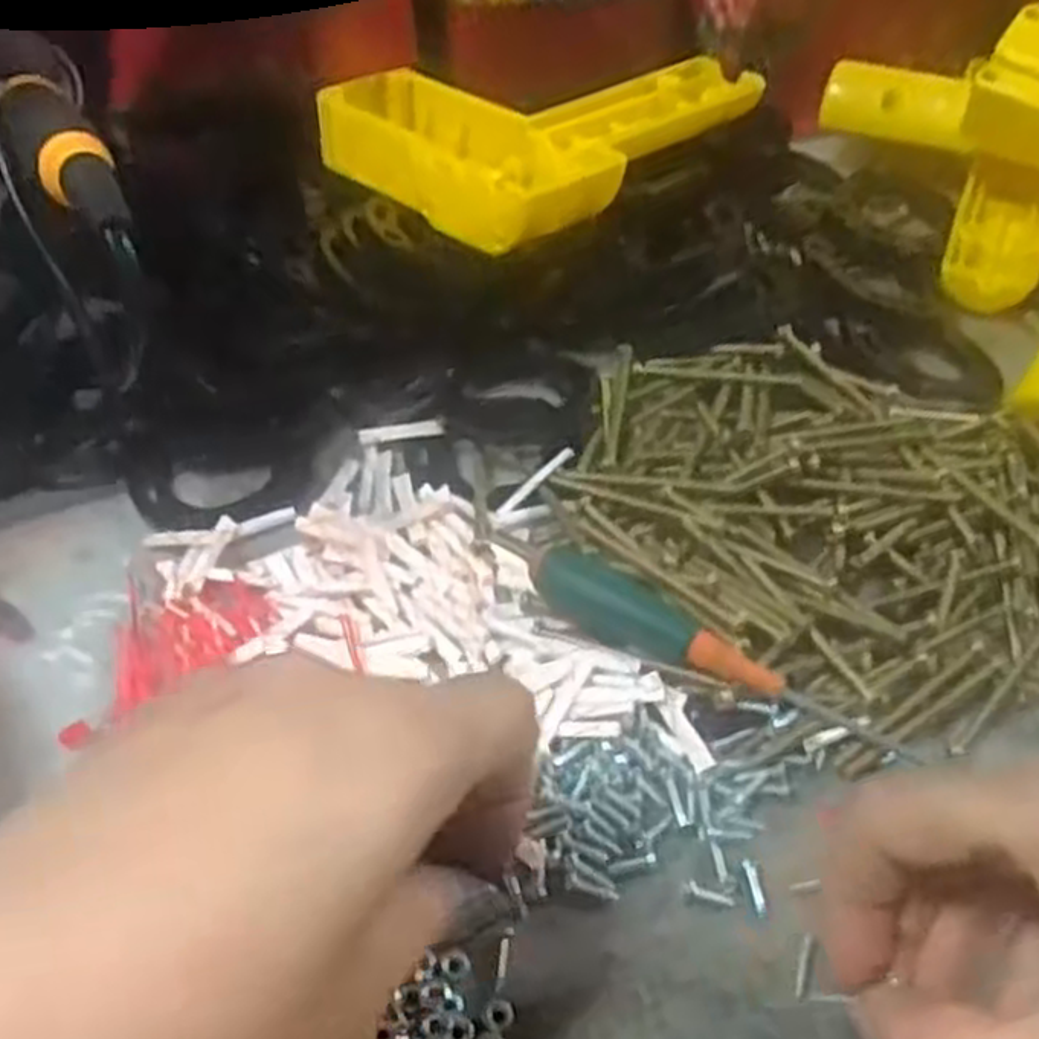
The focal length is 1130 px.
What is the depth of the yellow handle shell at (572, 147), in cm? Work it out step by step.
Opposite edges: (317, 116), (761, 99)
True span: about 16.3 cm
Span in the image = sqrt((761 - 317)^2 + (116 - 99)^2) = 444 px
Depth = focal length * true span / span in the image = 1130 * 16.3 / 444 = 41.5 cm
